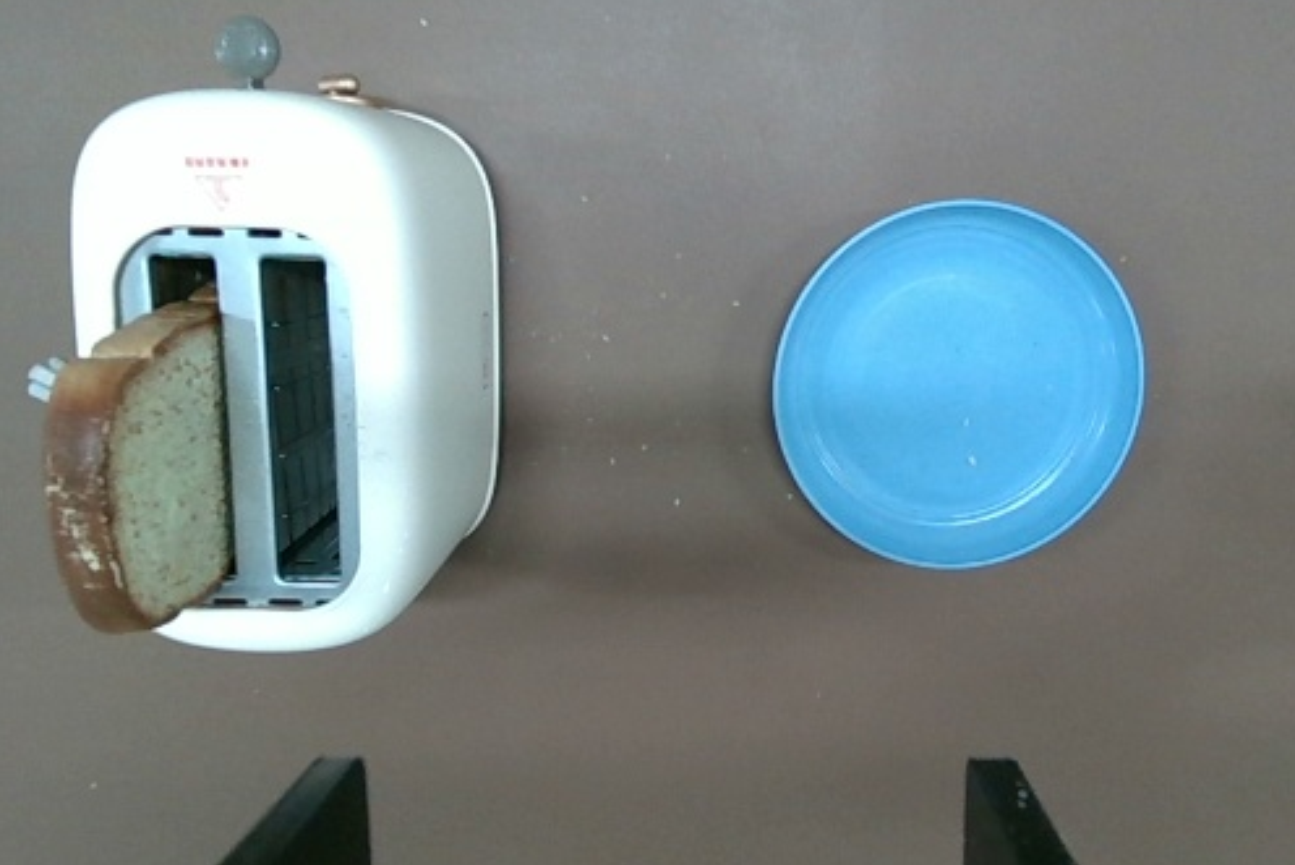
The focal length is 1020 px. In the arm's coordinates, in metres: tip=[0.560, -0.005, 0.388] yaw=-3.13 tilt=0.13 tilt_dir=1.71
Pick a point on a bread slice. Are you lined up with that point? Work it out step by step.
Bread slice: pixel (137, 411)
Spot straight below the gripper: (703, 355)
Offset right in the picture ≈ -0.184 m
Offset up in the picture ≈ 0.023 m (as if seen from straight overhead; perspective puts the point's pixel below the landing spot)
Picture right, in the arm's axes = (cos(yaw), sin(yaw)) = (cos(-3.13), sin(-3.13)) = (-1.000, -0.012)
Picture up, in the arm's axes = (-sin(yaw), cos(yaw)) = (0.012, -1.000)
Move = offset right × picture right + offset up × picture up = -0.184 × (-1.000, -0.012) + 0.023 × (0.012, -1.000) = (0.184, -0.021) m
New position = tip + move = (0.560, -0.005) + (0.184, -0.021) = (0.744, -0.026) m
Length of the move = √(0.184² + (-0.021)²) = 0.185 m
Lined up (within 0.02 m)? 0.185 ≥ 0.02, so no
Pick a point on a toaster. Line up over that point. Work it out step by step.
Toaster: pixel (335, 212)
Spot straight below the gripper: (703, 355)
Offset right in the picture ≈ -0.134 m
Offset up in the picture ≈ 0.085 m
Picture right, in the arm's axes = (cos(yaw), sin(yaw)) = (cos(-3.13), sin(-3.13)) = (-1.000, -0.012)
Picture up, in the arm's axes = (-sin(yaw), cos(yaw)) = (0.012, -1.000)
Move = offset right × picture right + offset up × picture up = -0.134 × (-1.000, -0.012) + 0.085 × (0.012, -1.000) = (0.135, -0.083) m
New position = tip + move = (0.560, -0.005) + (0.135, -0.083) = (0.695, -0.088) m
Length of the move = √(0.135² + (-0.083)²) = 0.158 m
Lined up before the move (within 0.02 m)? 0.158 ≥ 0.02, so no
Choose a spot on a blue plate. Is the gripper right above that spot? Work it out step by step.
Blue plate: pixel (962, 351)
Spot straight below the gripper: (703, 355)
Offset right in the picture ≈ 0.140 m
Offset up in the picture ≈ 0.000 m
Picture right, in the arm's axes = (cos(yaw), sin(yaw)) = (cos(-3.13), sin(-3.13)) = (-1.000, -0.012)
Picture up, in the arm's axes = (-sin(yaw), cos(yaw)) = (0.012, -1.000)
Move = offset right × picture right + offset up × picture up = 0.140 × (-1.000, -0.012) + 0.000 × (0.012, -1.000) = (-0.140, -0.002) m
New position = tip + move = (0.560, -0.005) + (-0.140, -0.002) = (0.420, -0.007) m
Length of the move = √((-0.140)² + (-0.002)²) = 0.140 m
Lined up (within 0.02 m)? 0.140 ≥ 0.02, so no
